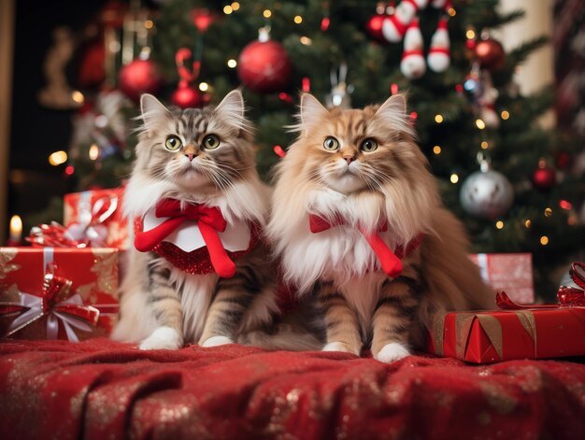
Input: I need the width of the silver christmas ornament @ (486, 193). Answer in m. Digits only.
Output: 0.09
Input: What is the maximum extent of the wrapped present @ (507, 274)? Answer in m. Digits only.
Output: 0.12
Input: With the gripper opened to 0.051 meters, will the red christmas ornament @ (264, 65) fit between the fingers? Reply YES or NO.
Output: NO
Input: Where along the depth axis is the red ribbon on gift @ (53, 236), counting from the camera? Answer in m. Digits only.
Output: 1.24
